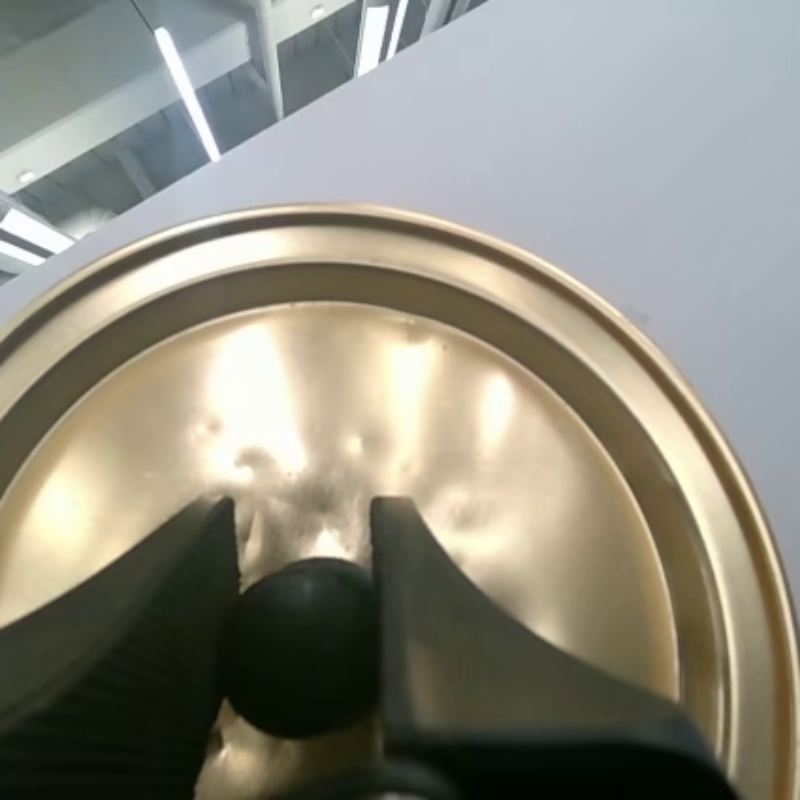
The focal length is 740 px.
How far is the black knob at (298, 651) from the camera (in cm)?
10.7
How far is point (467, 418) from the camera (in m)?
0.145
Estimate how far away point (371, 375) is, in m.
0.147
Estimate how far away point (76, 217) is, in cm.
227.4
